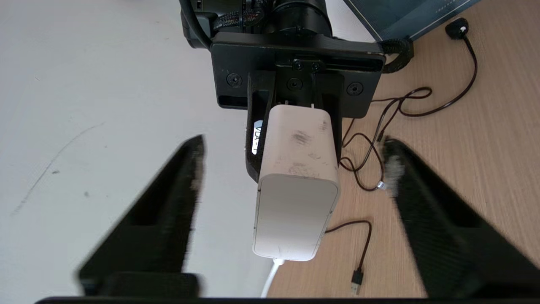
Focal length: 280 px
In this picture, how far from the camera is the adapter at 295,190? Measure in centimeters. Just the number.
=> 10.4
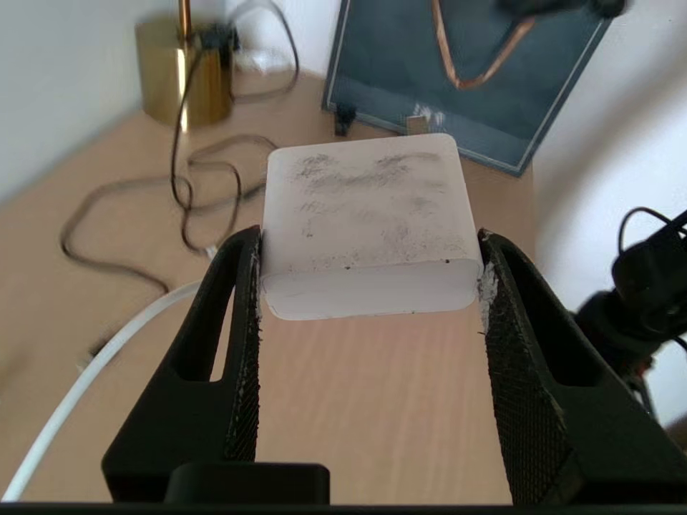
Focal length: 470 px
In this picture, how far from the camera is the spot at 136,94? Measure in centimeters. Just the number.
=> 61.8
